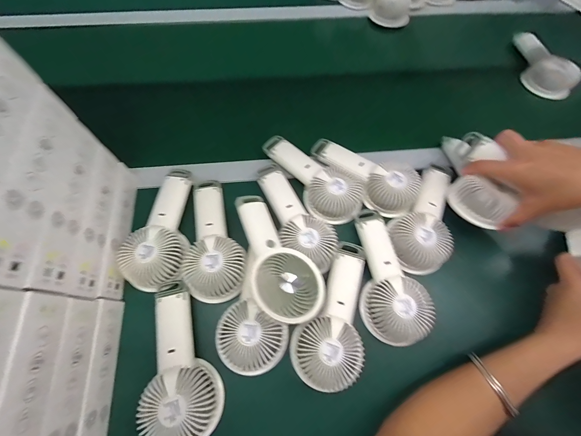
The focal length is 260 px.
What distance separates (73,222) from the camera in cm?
28.5

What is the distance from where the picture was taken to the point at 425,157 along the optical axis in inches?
17.73

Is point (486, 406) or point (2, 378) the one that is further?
point (486, 406)

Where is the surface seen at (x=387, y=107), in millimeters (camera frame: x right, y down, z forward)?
(224, -253, 590)

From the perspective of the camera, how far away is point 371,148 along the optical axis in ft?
2.26

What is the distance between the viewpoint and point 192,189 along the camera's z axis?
40.7 centimetres

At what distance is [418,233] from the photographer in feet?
1.17

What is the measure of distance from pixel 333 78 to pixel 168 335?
635mm

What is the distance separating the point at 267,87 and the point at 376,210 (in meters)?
0.51

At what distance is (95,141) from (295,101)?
1.716ft

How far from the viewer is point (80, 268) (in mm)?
288

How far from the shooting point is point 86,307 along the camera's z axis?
29.2 centimetres

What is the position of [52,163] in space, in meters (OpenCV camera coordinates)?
(-0.240, -0.055, 0.263)

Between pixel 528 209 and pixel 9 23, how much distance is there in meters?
0.94

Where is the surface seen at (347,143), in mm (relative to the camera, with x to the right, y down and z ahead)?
(162, -208, 724)

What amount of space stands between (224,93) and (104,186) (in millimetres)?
500

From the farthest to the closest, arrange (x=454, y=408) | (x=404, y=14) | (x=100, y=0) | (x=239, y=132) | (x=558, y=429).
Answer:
(x=100, y=0) > (x=239, y=132) > (x=404, y=14) > (x=558, y=429) > (x=454, y=408)

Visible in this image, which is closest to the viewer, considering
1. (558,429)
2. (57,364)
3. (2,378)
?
(2,378)

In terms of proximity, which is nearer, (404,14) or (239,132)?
(404,14)

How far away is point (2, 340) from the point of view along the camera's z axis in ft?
0.66

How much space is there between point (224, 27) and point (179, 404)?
0.79 metres

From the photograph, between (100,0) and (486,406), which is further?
(100,0)

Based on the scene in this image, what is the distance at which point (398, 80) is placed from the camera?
53.6 cm
